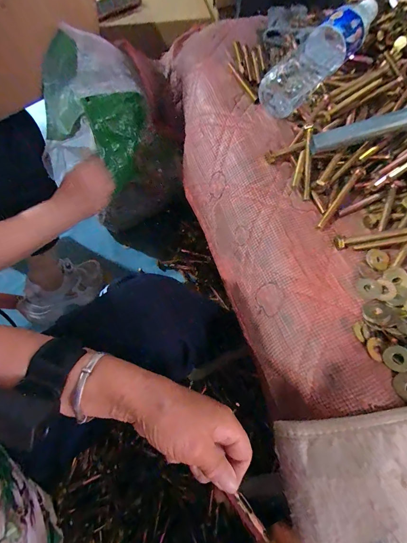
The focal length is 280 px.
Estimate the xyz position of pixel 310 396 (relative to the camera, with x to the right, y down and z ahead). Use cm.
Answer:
(10.9, 12.9, 29.0)

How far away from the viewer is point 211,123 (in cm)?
43.7

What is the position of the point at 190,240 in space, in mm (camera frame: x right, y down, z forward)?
(-42, -89, 832)

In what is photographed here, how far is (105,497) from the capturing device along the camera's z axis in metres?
0.525

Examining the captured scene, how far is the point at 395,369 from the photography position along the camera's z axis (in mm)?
285

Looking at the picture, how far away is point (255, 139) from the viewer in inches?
16.03

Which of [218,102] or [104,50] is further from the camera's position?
[104,50]

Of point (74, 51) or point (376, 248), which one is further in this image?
point (74, 51)

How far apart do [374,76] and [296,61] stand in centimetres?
11.0

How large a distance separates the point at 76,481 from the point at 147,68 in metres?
0.864

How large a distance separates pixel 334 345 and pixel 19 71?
2.969 ft

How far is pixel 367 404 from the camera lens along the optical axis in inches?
10.54

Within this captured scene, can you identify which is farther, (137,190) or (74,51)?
(137,190)

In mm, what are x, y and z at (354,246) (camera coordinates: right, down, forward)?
(179, -29, 349)

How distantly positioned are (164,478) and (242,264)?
0.521m

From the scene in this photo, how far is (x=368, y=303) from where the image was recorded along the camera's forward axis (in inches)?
12.45

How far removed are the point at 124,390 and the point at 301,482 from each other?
0.183m

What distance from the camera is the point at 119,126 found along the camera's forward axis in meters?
0.569

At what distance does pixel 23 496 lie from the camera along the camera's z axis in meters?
0.262

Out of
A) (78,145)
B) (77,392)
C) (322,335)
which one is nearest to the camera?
(77,392)

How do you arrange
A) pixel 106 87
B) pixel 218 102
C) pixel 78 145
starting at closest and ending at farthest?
pixel 218 102, pixel 106 87, pixel 78 145

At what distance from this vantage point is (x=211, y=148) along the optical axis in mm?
438

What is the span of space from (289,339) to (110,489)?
1.666ft
